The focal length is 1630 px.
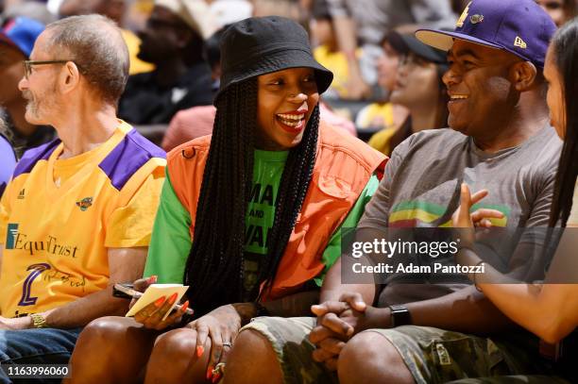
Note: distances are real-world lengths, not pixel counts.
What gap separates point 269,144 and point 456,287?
1200 millimetres

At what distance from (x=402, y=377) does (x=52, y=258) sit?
7.22ft

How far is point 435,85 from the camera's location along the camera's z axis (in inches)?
334

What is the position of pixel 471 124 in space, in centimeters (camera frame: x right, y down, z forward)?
(58, -22, 519)

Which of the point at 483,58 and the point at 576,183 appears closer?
the point at 576,183

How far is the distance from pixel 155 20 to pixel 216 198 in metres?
4.88

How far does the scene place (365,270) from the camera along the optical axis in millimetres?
5333

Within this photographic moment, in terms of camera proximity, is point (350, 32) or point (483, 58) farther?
point (350, 32)

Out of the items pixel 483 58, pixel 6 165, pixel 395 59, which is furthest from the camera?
pixel 395 59

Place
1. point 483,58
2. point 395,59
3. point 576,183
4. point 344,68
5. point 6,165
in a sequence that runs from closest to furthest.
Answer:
1. point 576,183
2. point 483,58
3. point 6,165
4. point 395,59
5. point 344,68

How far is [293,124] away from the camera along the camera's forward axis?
5771 mm

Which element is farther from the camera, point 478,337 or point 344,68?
point 344,68

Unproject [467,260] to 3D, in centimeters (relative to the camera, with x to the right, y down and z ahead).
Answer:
(51, 20, 464)

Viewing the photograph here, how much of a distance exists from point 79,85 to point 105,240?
0.75 meters

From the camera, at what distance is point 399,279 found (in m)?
5.29

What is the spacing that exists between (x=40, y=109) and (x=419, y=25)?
13.9 ft

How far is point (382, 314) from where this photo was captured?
16.1 feet

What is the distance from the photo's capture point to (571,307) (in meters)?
4.27

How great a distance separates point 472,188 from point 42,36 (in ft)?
7.82

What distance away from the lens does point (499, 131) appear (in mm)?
5164

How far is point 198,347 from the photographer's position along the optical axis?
5051 mm

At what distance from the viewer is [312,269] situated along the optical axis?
564cm

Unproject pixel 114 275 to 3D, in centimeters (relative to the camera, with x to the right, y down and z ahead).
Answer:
(-65, 31, 605)
